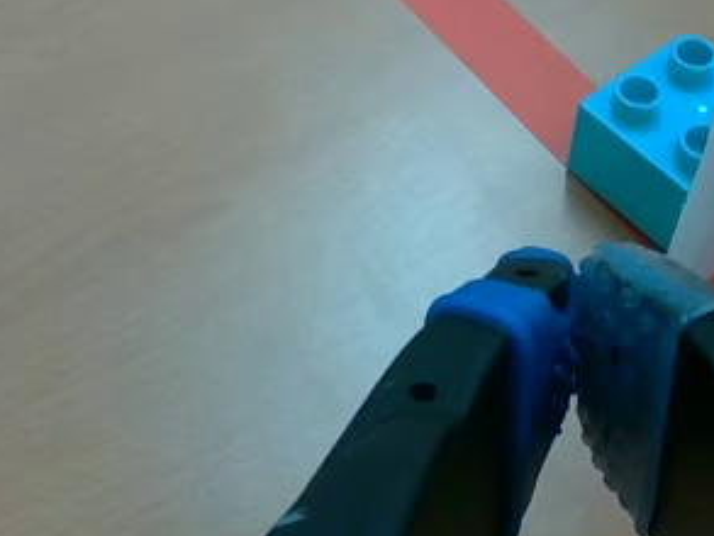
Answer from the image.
<question>What's the range from the camera to the point at (144, 176)? I need it in m. A rough figure will do. Leave out the unit.</question>
<answer>0.19</answer>
<question>Say the depth of the point at (607, 157). I need it in m. A rough figure will do. Leave out the unit.</question>
<answer>0.17</answer>
<question>What is the distance between the camera and the point at (442, 386)? I need it in m. A rough figure will do. Leave out the unit.</question>
<answer>0.09</answer>
<question>Estimate how far from the lens the point at (84, 320) is. I need it in m. A rough figure will do. Leave out the unit.</question>
<answer>0.17</answer>
